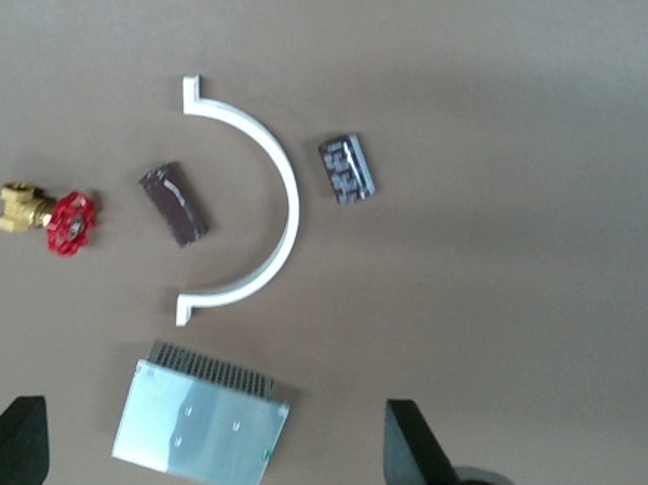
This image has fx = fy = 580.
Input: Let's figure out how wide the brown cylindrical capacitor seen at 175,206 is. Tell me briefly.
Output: 2.7 centimetres or so.
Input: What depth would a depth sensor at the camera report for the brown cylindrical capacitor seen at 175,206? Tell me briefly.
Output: Looks like 43.8 centimetres.
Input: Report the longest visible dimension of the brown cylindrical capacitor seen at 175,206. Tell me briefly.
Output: Somewhere around 6.4 centimetres.
